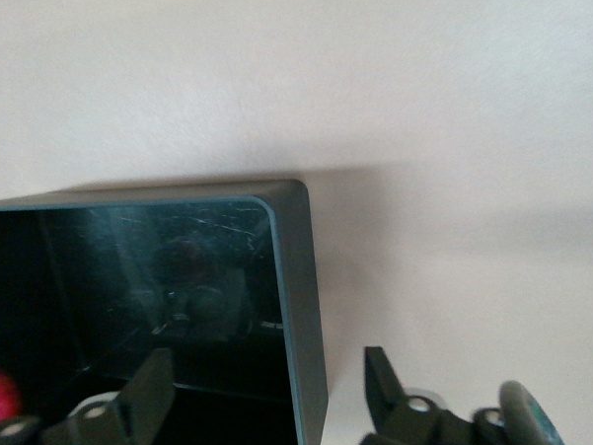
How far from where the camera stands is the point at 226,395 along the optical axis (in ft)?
1.262

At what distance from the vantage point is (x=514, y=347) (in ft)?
0.960

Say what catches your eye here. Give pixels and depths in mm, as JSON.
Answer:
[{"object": "box wall", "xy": [296, 277], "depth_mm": 240}]

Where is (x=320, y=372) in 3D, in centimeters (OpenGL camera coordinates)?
(1.9, -12.3, -31.4)

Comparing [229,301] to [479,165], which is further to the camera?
[229,301]

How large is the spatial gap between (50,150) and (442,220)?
1.210 feet

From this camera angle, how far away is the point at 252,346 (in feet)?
1.188

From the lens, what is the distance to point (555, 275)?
26.9cm

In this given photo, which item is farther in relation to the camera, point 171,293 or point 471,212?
point 171,293

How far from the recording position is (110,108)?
13.30 inches

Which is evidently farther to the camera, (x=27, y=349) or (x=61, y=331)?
(x=61, y=331)

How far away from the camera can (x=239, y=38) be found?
288mm

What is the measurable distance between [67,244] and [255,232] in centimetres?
21.2

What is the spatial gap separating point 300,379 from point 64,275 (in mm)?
305

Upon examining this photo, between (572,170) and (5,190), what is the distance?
0.521 metres

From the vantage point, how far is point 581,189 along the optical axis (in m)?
0.250

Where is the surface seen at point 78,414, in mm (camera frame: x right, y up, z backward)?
(-62, -54, -107)

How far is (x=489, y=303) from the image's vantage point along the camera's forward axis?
289mm
